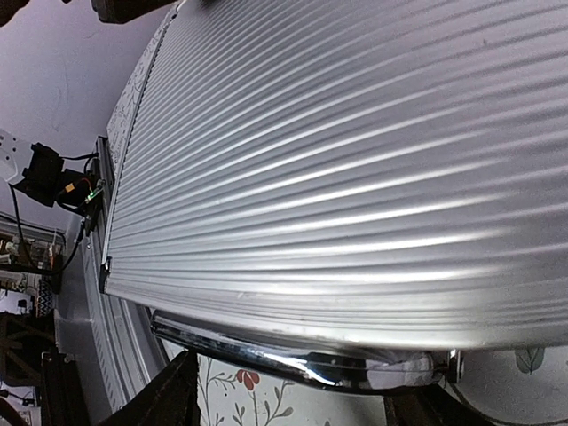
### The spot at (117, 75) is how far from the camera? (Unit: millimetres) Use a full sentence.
The camera is separated from the spot at (117, 75) by 575 millimetres.

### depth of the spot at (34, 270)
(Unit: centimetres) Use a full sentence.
From where the picture was taken, the spot at (34, 270) is about 64.4 centimetres away.

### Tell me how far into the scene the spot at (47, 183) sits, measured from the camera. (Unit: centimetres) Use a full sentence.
Seen from the camera, the spot at (47, 183) lies at a depth of 38.9 centimetres.

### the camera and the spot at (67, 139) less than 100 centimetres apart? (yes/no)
yes

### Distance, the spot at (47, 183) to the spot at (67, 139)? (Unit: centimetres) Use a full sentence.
Taking depth into account, the spot at (47, 183) and the spot at (67, 139) are 25.8 centimetres apart.

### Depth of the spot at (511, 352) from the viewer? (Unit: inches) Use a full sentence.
The spot at (511, 352) sits 2.7 inches from the camera.

